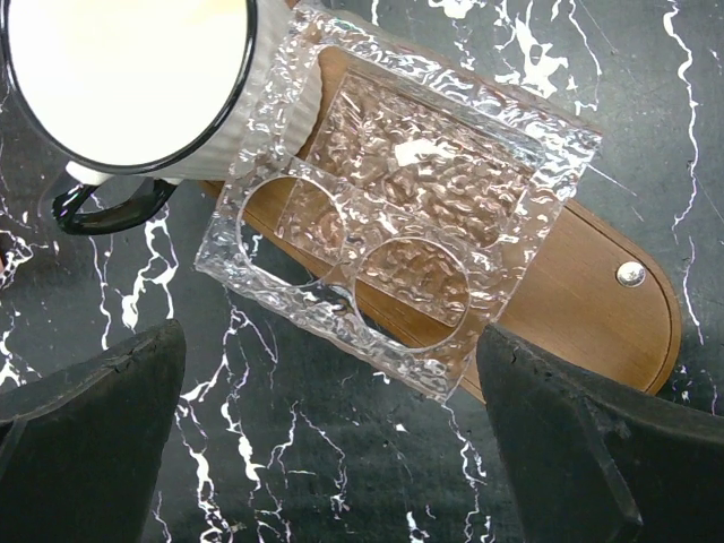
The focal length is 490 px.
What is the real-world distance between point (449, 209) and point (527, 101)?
3.8 centimetres

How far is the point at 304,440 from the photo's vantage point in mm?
289

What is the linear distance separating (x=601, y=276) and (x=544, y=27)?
122 mm

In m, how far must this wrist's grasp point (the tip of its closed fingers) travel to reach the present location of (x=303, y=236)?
0.035

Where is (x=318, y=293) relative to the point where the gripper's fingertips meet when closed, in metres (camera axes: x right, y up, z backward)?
(-0.005, 0.012, -0.016)

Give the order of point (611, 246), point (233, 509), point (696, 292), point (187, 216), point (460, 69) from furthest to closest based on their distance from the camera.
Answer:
point (233, 509) → point (187, 216) → point (696, 292) → point (611, 246) → point (460, 69)

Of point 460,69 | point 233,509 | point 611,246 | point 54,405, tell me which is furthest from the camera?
point 233,509

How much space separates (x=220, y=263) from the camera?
170 mm

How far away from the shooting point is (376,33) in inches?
5.84

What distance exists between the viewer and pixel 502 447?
0.128 metres

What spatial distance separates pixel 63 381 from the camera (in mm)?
92

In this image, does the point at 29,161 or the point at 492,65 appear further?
the point at 29,161

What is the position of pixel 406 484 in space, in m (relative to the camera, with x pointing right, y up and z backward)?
(0.026, -0.123, -0.282)

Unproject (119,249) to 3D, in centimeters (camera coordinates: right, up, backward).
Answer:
(-14.8, 1.4, -29.1)

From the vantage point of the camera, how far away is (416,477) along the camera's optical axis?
28.1 centimetres

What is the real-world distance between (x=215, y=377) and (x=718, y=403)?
0.888 feet

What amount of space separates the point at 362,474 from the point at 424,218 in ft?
0.621

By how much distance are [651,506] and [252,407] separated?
0.824 ft

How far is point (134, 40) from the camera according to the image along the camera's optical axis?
14.9 cm

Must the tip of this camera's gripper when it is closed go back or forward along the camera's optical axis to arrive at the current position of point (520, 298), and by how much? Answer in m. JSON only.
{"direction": "forward", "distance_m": 0.083}

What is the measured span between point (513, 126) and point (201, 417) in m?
0.248

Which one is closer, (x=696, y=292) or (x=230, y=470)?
(x=696, y=292)

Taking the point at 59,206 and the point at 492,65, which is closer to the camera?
the point at 59,206

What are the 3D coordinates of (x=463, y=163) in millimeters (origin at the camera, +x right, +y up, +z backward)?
(31, 33, -152)

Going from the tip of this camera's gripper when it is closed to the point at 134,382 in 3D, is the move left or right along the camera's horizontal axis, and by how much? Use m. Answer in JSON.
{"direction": "left", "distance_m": 0.042}

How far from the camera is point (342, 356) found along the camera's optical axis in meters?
0.278

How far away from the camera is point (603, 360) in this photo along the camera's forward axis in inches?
9.05
